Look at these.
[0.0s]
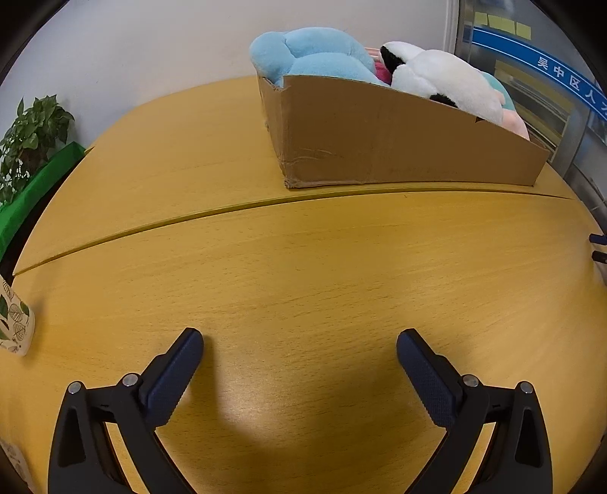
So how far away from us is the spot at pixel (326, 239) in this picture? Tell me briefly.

Maybe 16.0 cm.

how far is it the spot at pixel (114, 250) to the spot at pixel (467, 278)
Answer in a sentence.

They're about 28.5 cm apart.

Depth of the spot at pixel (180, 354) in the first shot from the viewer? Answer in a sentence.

That's 8.7 cm.

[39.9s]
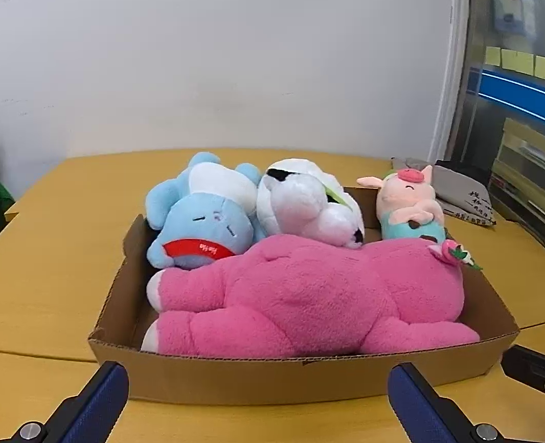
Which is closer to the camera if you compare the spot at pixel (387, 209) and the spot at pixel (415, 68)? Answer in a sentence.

Pretty sure it's the spot at pixel (387, 209).

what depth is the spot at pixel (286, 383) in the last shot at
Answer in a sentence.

It's roughly 24.6 cm from the lens.

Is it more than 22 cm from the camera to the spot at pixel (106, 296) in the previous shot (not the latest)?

No.

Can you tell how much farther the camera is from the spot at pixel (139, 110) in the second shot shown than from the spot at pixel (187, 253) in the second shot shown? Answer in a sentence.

It's 51.9 cm deeper.

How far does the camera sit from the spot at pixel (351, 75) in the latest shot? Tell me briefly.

About 94.1 cm.

